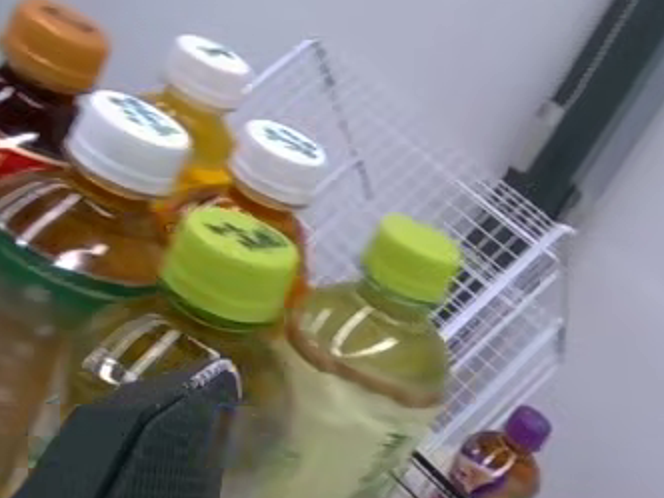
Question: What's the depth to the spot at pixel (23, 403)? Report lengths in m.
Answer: 0.230 meters

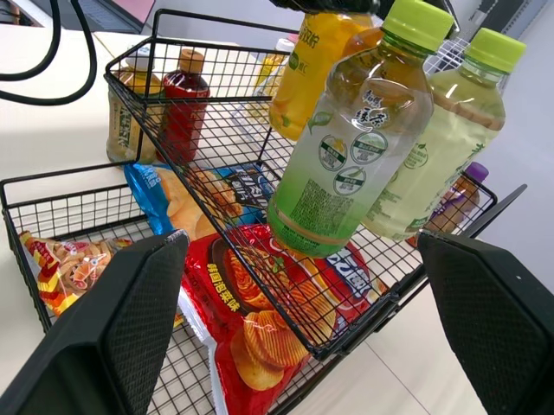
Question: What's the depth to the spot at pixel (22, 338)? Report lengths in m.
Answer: 0.266 meters

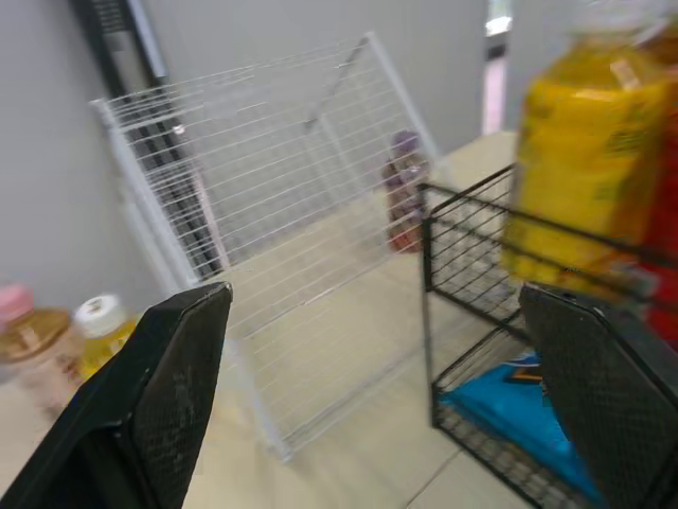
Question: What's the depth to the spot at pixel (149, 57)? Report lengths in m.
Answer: 0.522 meters

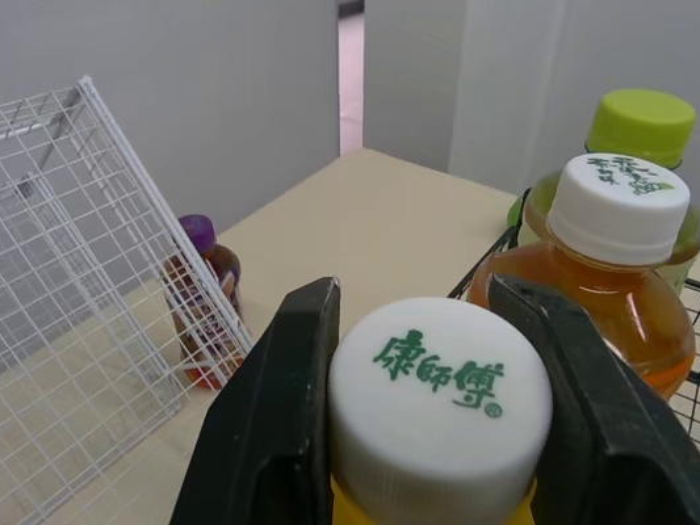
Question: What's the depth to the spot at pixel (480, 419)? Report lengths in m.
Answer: 0.066 meters

